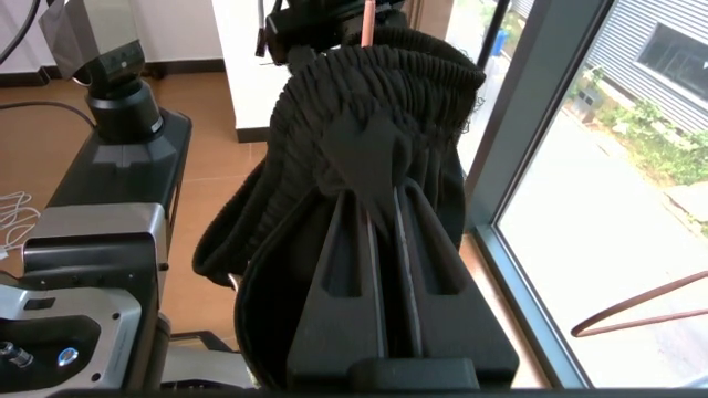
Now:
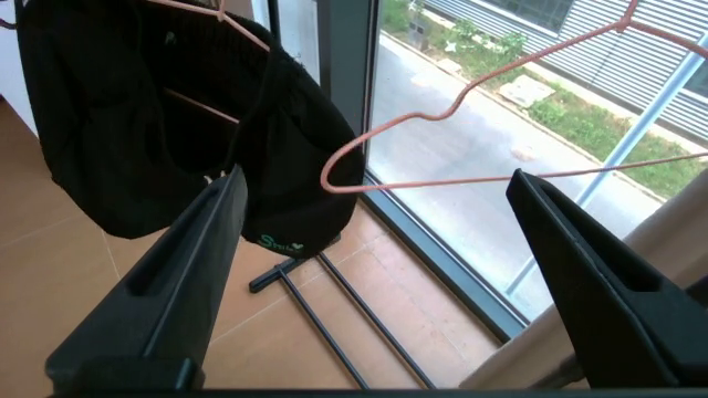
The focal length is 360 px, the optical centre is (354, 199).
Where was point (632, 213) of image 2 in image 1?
out of view
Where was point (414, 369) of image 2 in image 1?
out of view
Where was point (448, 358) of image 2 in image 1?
out of view
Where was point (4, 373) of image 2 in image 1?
hidden
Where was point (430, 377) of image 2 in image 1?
out of view
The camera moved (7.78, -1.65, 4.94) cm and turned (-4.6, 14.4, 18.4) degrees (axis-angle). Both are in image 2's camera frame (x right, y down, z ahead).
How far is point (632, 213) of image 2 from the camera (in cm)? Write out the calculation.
Same point in image 1: out of view, so can't triangulate
Depth: about 73.2 cm
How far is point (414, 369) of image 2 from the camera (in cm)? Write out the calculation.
Same point in image 1: out of view, so can't triangulate
Depth: about 114.7 cm
